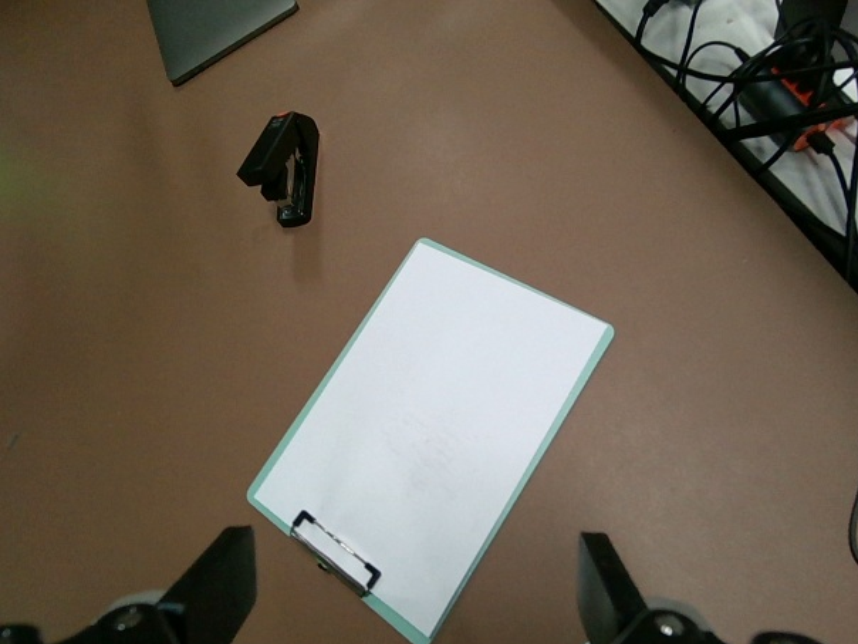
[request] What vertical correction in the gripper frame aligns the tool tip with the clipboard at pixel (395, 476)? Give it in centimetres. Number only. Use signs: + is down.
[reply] 9.5
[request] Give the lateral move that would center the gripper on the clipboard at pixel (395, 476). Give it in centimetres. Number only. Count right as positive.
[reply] -4.1
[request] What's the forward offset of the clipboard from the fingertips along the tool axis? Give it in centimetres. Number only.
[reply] 31.4
